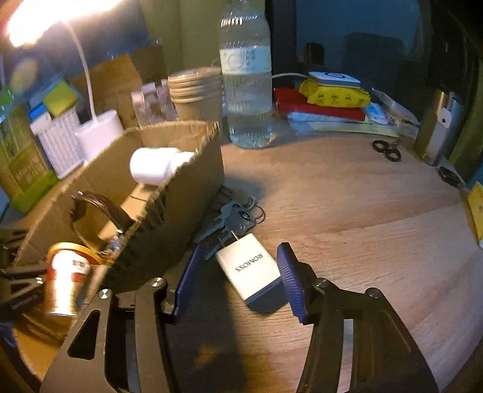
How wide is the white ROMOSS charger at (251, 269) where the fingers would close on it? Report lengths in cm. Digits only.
3.3
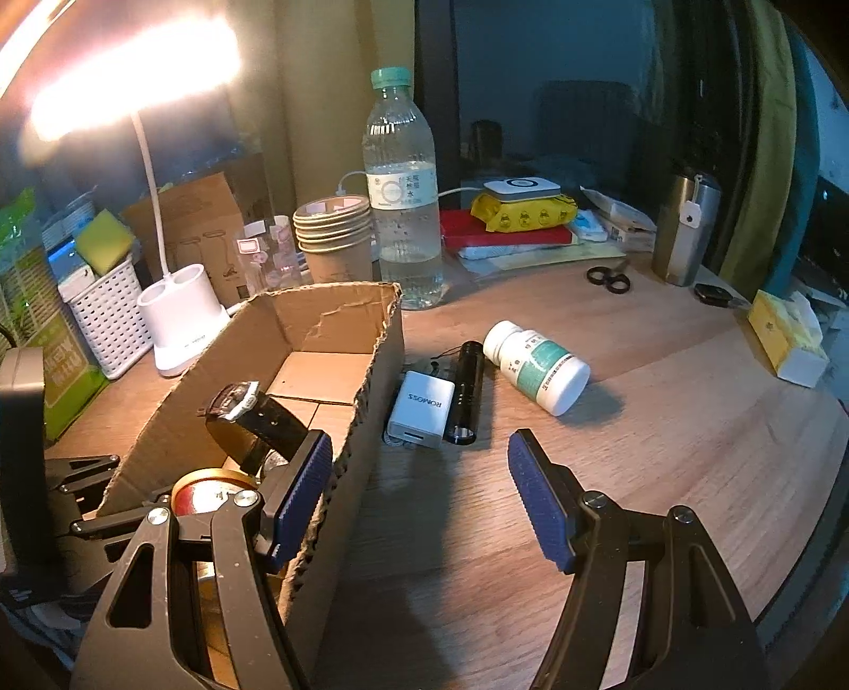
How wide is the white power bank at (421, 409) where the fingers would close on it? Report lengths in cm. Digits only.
3.5
